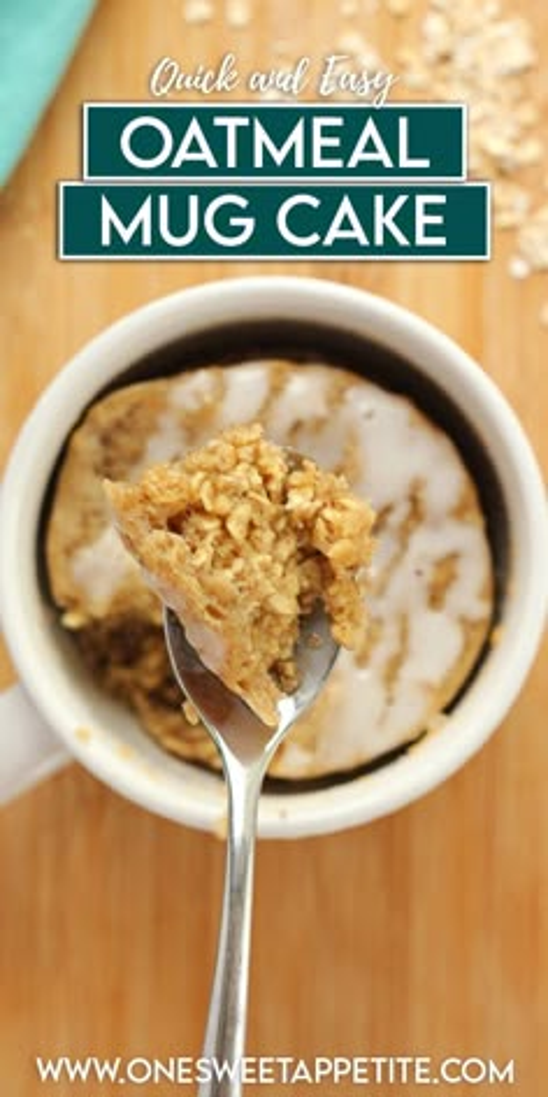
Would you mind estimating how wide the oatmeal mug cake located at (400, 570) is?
A gripper closing on the oatmeal mug cake located at (400, 570) needs an opening of about 8.0 cm.
